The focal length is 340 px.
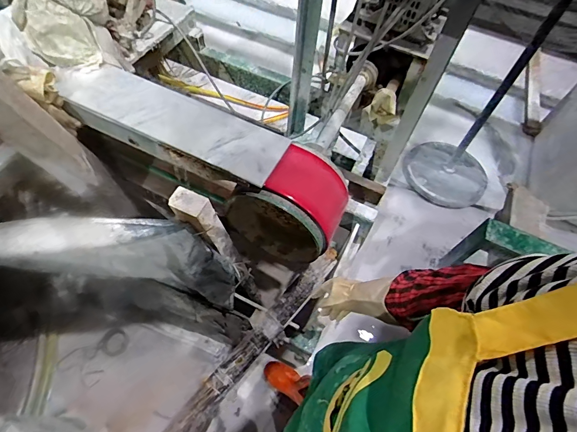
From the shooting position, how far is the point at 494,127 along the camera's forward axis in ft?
6.16

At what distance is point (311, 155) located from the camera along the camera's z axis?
78.9cm

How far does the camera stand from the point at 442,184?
1.65 meters

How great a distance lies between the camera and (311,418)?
1.404ft

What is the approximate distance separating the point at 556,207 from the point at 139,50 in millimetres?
1798

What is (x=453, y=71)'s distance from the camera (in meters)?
2.08

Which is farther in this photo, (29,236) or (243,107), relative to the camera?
(243,107)

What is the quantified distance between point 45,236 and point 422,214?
147.3 centimetres

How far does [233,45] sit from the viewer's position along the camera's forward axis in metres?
2.23

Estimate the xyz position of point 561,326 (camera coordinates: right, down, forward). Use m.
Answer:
(0.163, 0.066, 0.205)

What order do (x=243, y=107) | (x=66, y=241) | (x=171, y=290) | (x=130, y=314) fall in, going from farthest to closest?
(x=243, y=107)
(x=130, y=314)
(x=171, y=290)
(x=66, y=241)

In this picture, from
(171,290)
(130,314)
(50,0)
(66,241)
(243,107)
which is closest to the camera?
(66,241)

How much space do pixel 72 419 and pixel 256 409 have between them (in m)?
0.60

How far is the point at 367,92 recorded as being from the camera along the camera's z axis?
3.934 ft

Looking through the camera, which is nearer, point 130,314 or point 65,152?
point 65,152

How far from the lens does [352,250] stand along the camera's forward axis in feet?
3.60

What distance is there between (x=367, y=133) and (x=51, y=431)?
4.450 ft

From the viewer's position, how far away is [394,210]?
66.82 inches

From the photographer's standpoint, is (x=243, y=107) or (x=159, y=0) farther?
(x=243, y=107)

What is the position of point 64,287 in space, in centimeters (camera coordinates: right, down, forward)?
(-81.3, 26.1, 124.6)

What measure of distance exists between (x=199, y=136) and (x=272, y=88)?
69.6cm

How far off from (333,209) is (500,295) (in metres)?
0.56

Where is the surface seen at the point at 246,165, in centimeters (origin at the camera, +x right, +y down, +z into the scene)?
(-9.1, -11.1, 75.5)
